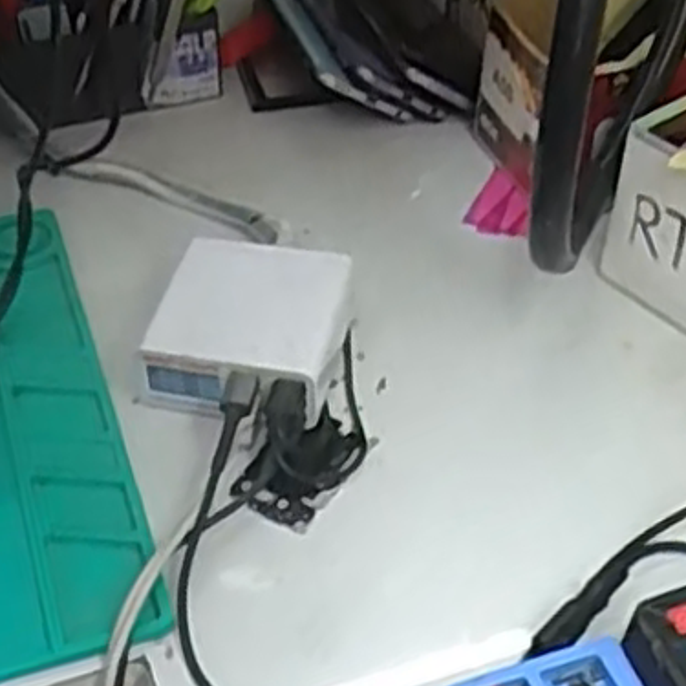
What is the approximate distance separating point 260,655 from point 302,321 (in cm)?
15.4

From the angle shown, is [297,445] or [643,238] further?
[643,238]

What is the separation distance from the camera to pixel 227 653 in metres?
0.460

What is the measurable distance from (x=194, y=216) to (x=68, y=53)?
0.144 m

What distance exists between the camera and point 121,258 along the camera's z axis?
0.630 metres

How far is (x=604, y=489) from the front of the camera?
501 mm

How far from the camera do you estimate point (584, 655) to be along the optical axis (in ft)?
1.423

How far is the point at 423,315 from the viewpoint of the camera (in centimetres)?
60.0

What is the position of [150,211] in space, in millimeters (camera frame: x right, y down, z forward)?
(-111, -76, 651)

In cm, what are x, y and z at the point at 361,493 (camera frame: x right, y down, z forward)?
(0.8, 6.6, 50.7)

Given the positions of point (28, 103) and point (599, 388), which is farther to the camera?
point (28, 103)

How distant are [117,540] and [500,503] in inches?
6.51

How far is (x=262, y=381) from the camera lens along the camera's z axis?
0.511 meters

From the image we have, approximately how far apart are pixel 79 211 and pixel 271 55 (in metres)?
0.171

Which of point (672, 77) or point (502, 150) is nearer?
point (672, 77)

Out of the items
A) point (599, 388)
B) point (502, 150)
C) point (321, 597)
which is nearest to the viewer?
point (321, 597)

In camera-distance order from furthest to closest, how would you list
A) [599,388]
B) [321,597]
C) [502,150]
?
1. [502,150]
2. [599,388]
3. [321,597]

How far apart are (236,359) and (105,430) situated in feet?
0.235

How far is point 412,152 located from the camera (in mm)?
720

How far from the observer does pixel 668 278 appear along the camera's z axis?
58.2 cm

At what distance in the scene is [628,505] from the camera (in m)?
0.493

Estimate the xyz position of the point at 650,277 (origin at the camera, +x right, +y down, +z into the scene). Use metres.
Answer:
(0.154, -0.033, 0.592)

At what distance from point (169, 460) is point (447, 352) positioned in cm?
14.8
